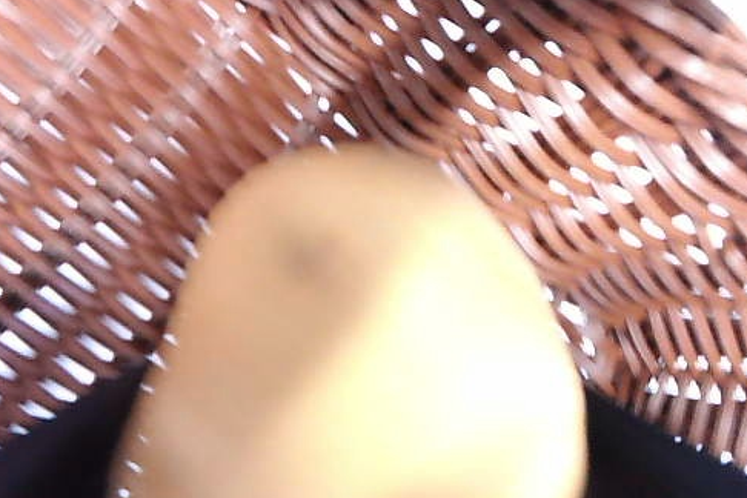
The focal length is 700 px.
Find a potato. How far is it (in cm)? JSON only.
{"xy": [349, 386], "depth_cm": 8.6}
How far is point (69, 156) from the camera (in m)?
0.158
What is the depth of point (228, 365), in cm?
9.0
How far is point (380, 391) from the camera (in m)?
0.087
